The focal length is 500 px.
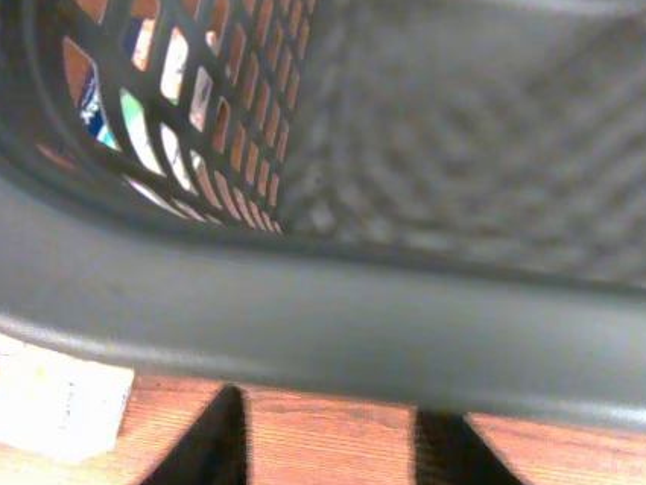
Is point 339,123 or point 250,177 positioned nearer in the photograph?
point 250,177

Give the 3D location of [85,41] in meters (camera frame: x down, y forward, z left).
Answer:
(-0.047, 0.117, 0.055)

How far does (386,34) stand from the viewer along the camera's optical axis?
33.9cm

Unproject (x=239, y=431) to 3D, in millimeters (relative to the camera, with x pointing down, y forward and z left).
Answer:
(35, 94, 16)

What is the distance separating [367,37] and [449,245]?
0.509 ft

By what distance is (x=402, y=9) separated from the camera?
0.34m

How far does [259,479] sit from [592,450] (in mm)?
214

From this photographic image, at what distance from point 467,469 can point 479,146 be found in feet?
0.92

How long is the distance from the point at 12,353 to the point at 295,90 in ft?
0.74

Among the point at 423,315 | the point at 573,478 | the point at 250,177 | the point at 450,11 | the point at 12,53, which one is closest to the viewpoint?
the point at 423,315

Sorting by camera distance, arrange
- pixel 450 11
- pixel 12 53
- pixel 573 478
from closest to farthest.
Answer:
pixel 12 53 < pixel 573 478 < pixel 450 11

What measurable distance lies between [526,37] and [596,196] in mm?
122

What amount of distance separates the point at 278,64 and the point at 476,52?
0.14 m

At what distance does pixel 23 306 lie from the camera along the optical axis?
5.9cm

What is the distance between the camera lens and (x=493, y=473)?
0.06 meters

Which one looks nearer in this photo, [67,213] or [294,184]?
[67,213]

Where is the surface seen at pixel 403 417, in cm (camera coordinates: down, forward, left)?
(11.3, 31.9, -5.3)

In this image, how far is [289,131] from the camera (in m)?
0.32

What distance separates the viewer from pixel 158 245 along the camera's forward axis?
0.06m

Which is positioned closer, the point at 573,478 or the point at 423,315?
the point at 423,315

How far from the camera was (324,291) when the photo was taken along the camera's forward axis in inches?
2.31

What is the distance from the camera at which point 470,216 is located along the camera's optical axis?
31.1 centimetres

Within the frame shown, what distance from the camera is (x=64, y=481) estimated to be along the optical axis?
0.32m
